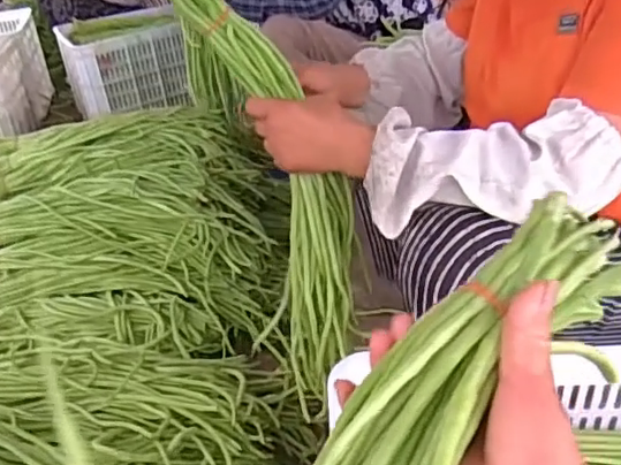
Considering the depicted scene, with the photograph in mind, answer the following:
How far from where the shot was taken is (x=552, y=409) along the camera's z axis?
29.1 cm

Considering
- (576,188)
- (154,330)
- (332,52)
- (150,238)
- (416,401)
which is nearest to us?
(416,401)

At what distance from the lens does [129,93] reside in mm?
2047

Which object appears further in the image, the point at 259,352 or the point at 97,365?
the point at 259,352

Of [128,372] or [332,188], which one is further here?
[128,372]

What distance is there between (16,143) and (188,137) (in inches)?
17.58

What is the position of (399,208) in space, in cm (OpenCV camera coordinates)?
(9.1, -2.4, 68.7)

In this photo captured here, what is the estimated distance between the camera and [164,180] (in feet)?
4.294

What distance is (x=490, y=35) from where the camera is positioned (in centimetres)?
86.4

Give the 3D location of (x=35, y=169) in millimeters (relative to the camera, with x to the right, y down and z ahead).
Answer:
(-639, -146, 1516)

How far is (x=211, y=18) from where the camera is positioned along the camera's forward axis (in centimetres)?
70.7

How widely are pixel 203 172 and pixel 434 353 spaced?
109.2 centimetres

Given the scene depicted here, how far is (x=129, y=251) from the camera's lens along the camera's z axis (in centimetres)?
126.1

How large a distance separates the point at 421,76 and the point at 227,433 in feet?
1.866

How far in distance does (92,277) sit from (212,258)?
0.735 ft

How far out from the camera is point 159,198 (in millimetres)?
1289

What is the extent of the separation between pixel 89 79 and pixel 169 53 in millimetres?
259

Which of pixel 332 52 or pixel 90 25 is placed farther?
pixel 90 25

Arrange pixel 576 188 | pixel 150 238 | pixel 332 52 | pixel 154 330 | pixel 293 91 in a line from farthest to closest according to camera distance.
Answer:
pixel 332 52, pixel 150 238, pixel 154 330, pixel 293 91, pixel 576 188

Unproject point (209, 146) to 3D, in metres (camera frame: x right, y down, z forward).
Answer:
(-0.236, -0.199, 1.532)

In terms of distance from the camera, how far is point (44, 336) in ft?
3.688

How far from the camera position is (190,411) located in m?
0.909

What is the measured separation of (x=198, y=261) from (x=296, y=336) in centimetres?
45.0
